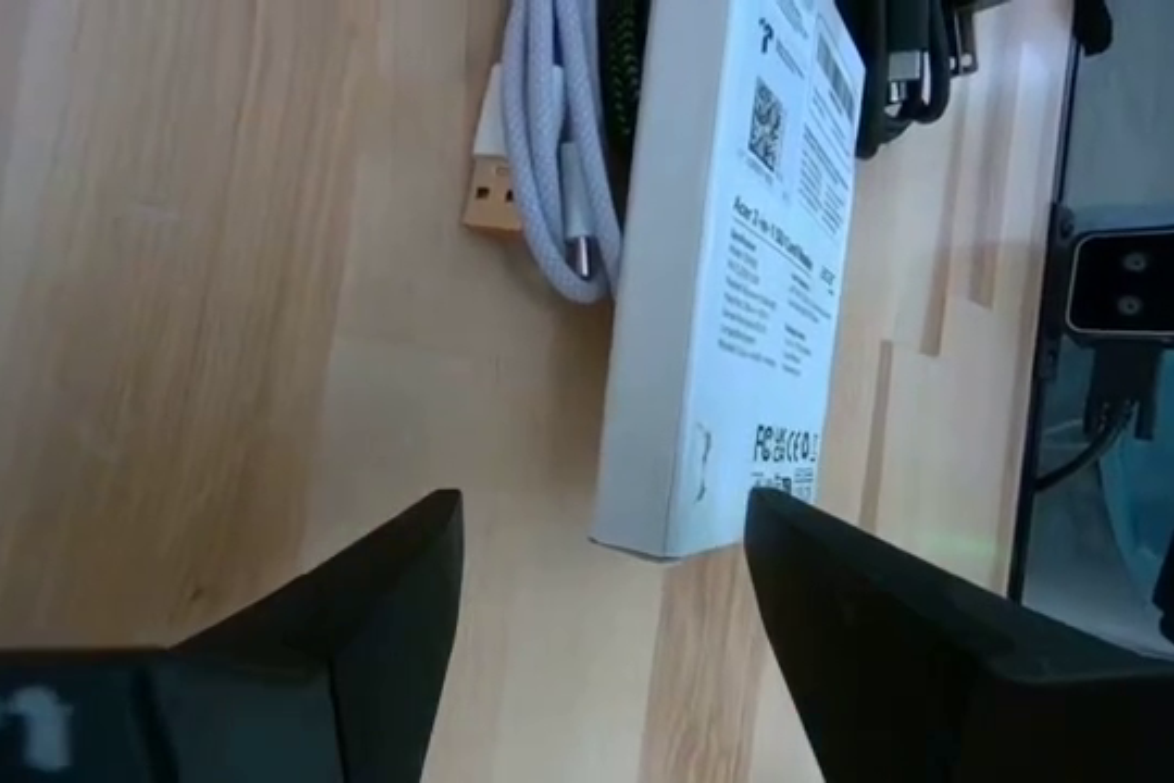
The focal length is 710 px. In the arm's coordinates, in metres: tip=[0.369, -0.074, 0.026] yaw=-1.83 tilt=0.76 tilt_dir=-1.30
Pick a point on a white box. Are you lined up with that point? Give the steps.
White box: at (740, 209)
Going straight down, the gripper lands at: (612, 521)
Offset right in the picture ≈ 0.022 m
Offset up in the picture ≈ 0.050 m
Picture right, in the arm's axes = (cos(yaw), sin(yaw)) = (cos(-1.83), sin(-1.83)) = (-0.256, -0.967)
Picture up, in the arm's axes = (-sin(yaw), cos(yaw)) = (0.967, -0.256)
Move = offset right × picture right + offset up × picture up = 0.022 × (-0.256, -0.967) + 0.050 × (0.967, -0.256) = (0.043, -0.034) m
New position = tip + move = (0.369, -0.074) + (0.043, -0.034) = (0.412, -0.108) m
Length of the move = √(0.043² + (-0.034)²) = 0.055 m
Lined up (within 0.02 m)? 0.055 ≥ 0.02, so no
